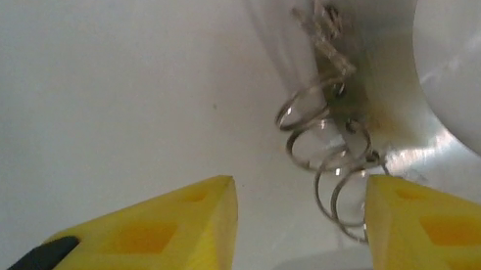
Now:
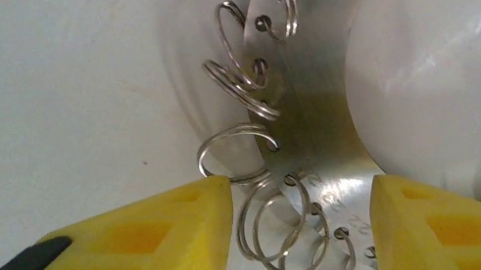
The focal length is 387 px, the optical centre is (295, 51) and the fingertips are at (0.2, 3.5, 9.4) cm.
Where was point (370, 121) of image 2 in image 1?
[436, 78]
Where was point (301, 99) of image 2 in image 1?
[369, 47]
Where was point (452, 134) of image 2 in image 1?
out of view
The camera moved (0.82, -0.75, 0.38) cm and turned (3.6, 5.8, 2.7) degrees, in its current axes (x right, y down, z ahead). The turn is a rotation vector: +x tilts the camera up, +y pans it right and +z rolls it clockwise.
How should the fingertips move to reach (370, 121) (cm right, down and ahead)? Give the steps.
In image 1: (436, 78)
Lens distortion: small
Without the rotation = (436, 78) rotated by (-3.6, -5.8, -2.7) degrees = (395, 96)
Parallax in x = 395 - 370 = 25 px
Pixels from centre = 395 - 295 = 100 px
Depth = (focal length * move right - pixels from centre * move ahead) / parallax = (387 * 0.82 - 100 * 0.38) / 25 = (317.34 - 38) / 25 = 279.34 / 25 = 11.2 cm
Right of the camera = (x - centre x) * depth / focal length = (370 - 295) * 11.2 / 387 = 2.2 cm
Down from the camera = (y - centre y) * depth / focal length = (121 - 51) * 11.2 / 387 = 2.0 cm
Offset = (right, down, depth) - fingertips = (2.2, 2.0, 11.2) - (0.2, 3.5, 9.4) = (2.0, -1.5, 1.8) cm
If I closed now, would that point be between the fingertips? no
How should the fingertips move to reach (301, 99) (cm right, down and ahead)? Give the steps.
In image 1: (369, 47)
Lens distortion: small
Without the rotation = (369, 47) rotated by (-3.6, -5.8, -2.7) degrees = (329, 69)
Parallax in y = 69 - 99 = -30 px
Pixels from centre = 69 - 51 = 18 px
Depth = (focal length * move down - pixels from centre * move ahead) / parallax = (387 * (-0.75) - 18 * 0.38) / (-30) = (-290.25 - 6.84) / (-30) = -297.09 / (-30) = 9.9 cm
Right of the camera = (x - centre x) * depth / focal length = (301 - 295) * 9.9 / 387 = 0.2 cm
Down from the camera = (y - centre y) * depth / focal length = (99 - 51) * 9.9 / 387 = 1.2 cm
Offset = (right, down, depth) - fingertips = (0.2, 1.2, 9.9) - (0.2, 3.5, 9.4) = (0.0, -2.3, 0.5) cm
If I closed now, would that point be between the fingertips? maybe
